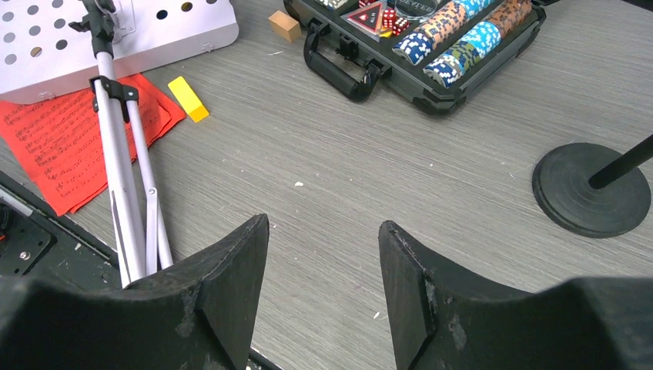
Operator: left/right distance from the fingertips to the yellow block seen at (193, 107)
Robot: Left: 193mm.
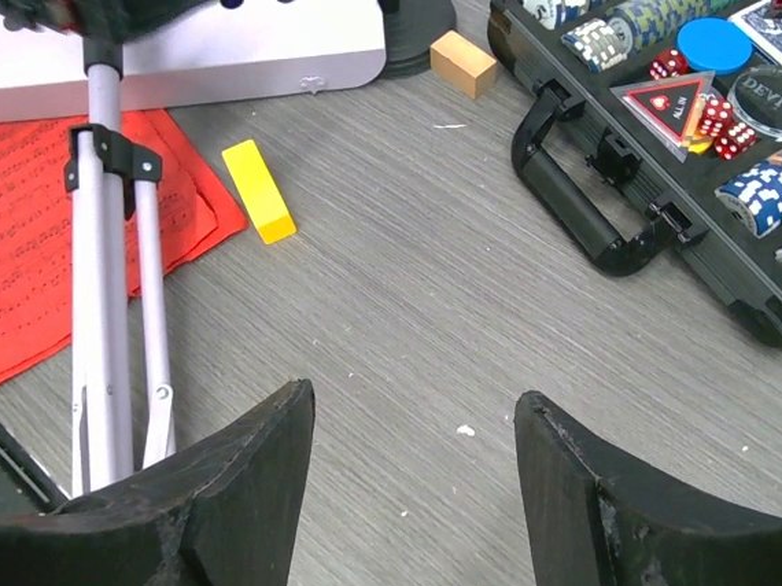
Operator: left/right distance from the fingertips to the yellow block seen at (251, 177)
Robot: Left: 120mm.
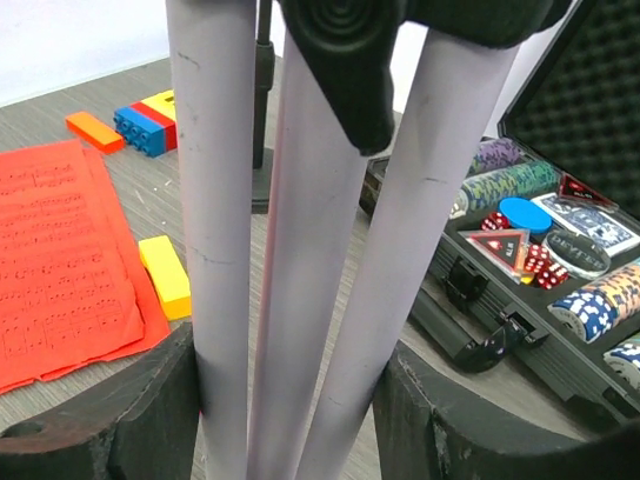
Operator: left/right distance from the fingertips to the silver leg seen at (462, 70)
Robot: Right: 28mm.
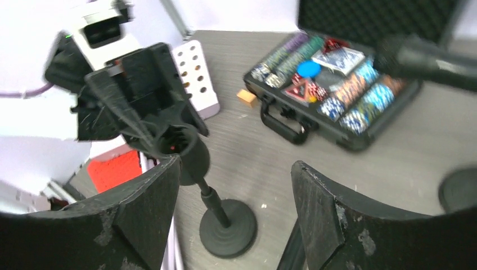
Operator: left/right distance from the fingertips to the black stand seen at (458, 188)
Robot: Right: 333mm.
